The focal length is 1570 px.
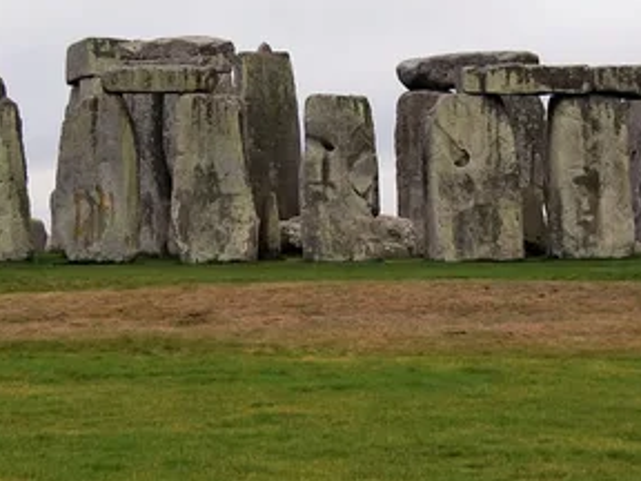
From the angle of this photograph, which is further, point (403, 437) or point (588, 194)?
point (588, 194)

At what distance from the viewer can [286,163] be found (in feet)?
95.8

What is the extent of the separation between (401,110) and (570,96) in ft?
19.0

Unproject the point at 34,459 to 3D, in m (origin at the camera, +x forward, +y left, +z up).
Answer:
(9.32, 1.69, -1.29)

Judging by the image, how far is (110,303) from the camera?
18759mm

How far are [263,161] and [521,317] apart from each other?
39.2ft

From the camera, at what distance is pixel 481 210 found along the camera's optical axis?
81.3ft

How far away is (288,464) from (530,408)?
9.28 ft

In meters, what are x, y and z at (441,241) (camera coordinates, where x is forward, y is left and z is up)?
(24.65, -1.90, -0.02)

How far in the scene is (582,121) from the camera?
25225mm

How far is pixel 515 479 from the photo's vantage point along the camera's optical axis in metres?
8.67

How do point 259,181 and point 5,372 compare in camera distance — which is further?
point 259,181

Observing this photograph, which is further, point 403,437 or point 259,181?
point 259,181

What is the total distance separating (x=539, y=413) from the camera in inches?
438

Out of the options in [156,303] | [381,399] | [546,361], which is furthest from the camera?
[156,303]

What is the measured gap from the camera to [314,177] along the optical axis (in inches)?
970

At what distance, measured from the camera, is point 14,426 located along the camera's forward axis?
10.7m

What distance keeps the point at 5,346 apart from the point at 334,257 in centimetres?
928

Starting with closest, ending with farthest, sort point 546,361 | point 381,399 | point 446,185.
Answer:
point 381,399, point 546,361, point 446,185

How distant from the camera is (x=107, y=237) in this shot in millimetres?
25393

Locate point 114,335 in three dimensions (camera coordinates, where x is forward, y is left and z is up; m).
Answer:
(16.66, 2.18, -1.00)

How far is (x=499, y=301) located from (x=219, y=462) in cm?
950

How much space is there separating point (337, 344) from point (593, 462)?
6.85 meters
